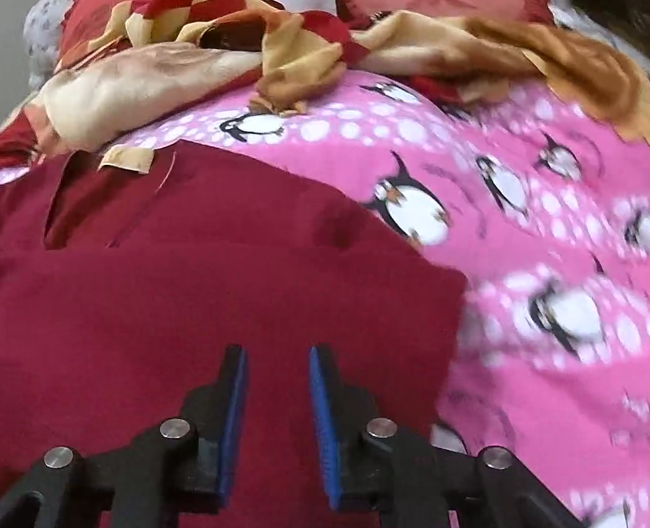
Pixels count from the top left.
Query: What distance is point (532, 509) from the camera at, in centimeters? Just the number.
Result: 6
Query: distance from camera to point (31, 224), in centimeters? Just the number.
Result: 22
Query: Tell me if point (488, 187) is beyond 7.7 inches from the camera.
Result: yes
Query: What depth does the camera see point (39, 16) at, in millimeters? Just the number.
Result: 597
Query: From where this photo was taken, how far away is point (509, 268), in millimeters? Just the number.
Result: 191
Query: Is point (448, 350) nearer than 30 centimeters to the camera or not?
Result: yes
